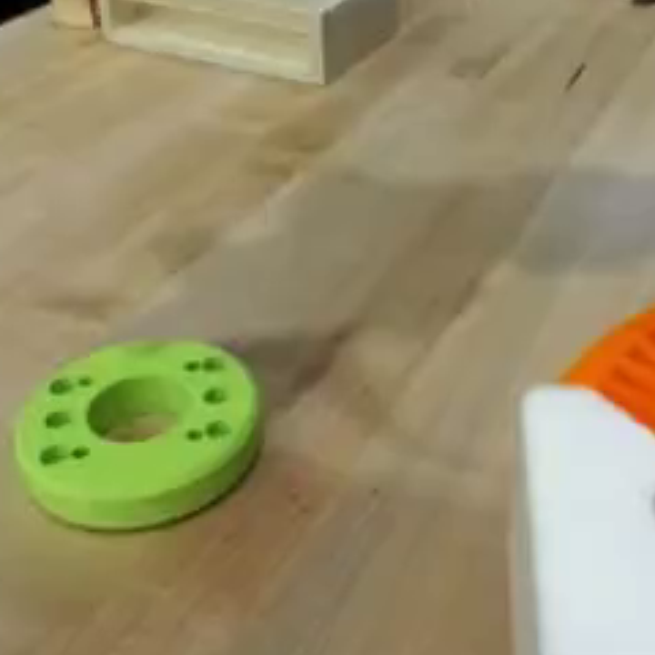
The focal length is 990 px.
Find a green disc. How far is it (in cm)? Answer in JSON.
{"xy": [140, 418], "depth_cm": 39.4}
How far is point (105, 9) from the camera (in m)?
0.720
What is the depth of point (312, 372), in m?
0.426
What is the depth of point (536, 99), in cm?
66.4
